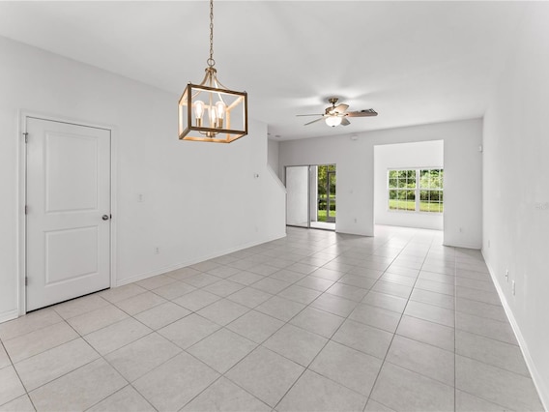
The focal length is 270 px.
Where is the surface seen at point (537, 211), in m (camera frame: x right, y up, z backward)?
(1.85, -0.04, -1.99)

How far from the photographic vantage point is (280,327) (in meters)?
2.58

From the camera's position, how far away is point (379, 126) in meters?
6.64

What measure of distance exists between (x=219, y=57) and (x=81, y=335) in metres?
3.20

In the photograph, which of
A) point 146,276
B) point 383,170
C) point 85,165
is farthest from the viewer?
point 383,170

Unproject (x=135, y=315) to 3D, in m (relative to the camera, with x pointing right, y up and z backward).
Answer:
(-1.46, -1.15, -2.74)

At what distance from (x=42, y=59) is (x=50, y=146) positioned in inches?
36.8

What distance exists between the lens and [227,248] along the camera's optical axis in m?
5.36

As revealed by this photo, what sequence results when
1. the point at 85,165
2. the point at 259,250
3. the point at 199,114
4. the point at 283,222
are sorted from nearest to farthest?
the point at 199,114 → the point at 85,165 → the point at 259,250 → the point at 283,222

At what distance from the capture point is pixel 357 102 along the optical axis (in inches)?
188

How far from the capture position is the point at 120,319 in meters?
2.66

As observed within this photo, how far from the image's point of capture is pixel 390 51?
120 inches

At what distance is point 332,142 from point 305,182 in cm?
214

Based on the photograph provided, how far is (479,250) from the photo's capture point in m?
5.86

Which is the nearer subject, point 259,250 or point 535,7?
point 535,7

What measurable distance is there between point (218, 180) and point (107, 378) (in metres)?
3.67

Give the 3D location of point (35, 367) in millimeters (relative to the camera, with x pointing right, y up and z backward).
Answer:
(-1799, -1215, -1915)

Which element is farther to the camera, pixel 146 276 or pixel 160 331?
pixel 146 276

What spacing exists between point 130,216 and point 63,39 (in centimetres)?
212

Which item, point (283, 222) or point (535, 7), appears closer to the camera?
point (535, 7)

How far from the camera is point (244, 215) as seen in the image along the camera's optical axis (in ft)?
19.0

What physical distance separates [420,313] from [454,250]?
3.77 meters

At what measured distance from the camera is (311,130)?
23.1ft
